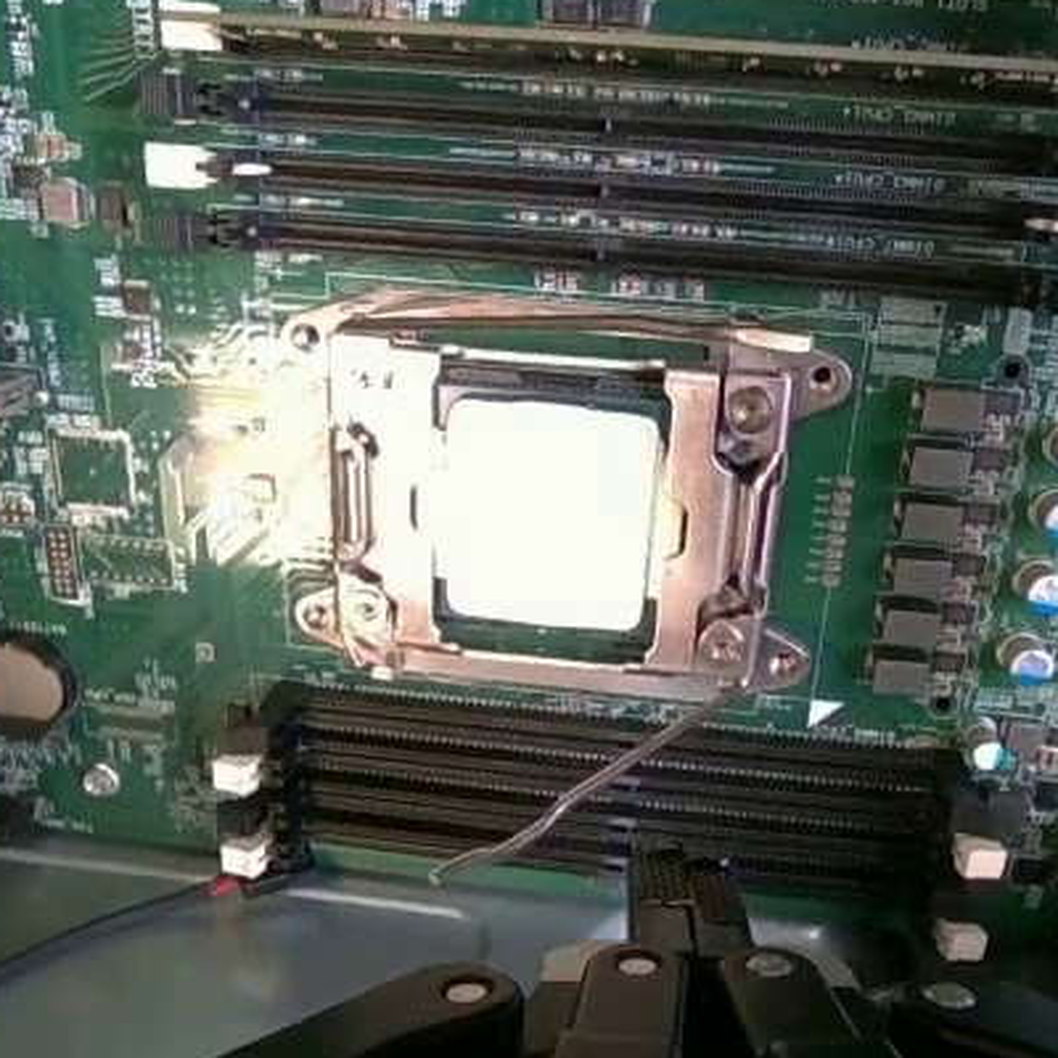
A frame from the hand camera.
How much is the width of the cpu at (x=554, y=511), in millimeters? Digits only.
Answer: 43
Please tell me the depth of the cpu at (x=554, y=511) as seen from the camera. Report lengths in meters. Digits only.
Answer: 0.190
